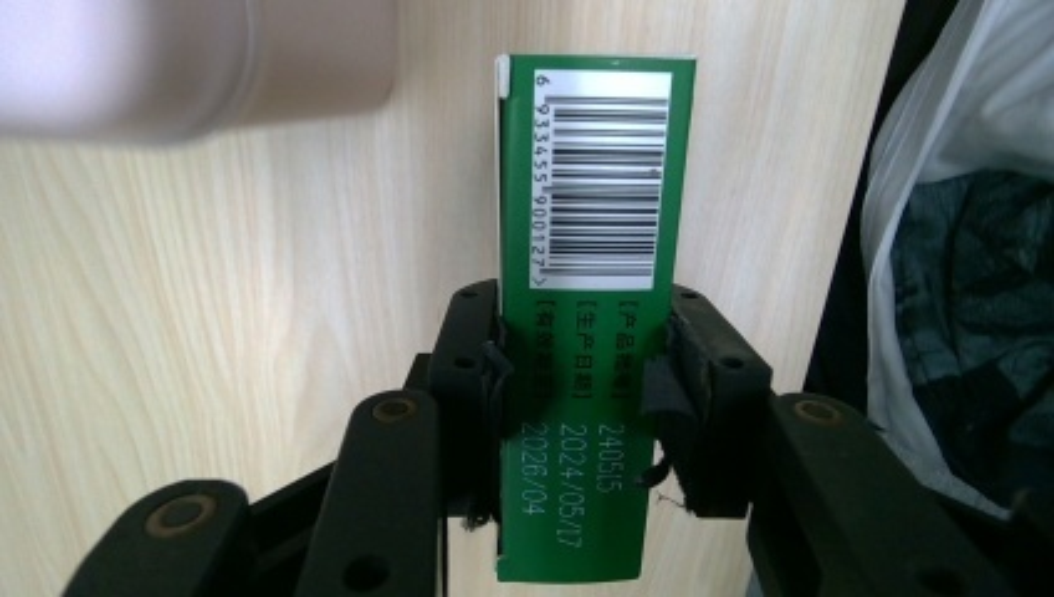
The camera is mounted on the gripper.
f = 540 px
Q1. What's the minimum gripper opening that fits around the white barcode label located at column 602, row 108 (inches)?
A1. Approximately 0.8 in.

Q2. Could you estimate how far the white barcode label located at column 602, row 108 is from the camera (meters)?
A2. Approximately 0.081 m.

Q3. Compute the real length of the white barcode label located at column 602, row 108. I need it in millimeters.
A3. Approximately 34 mm.

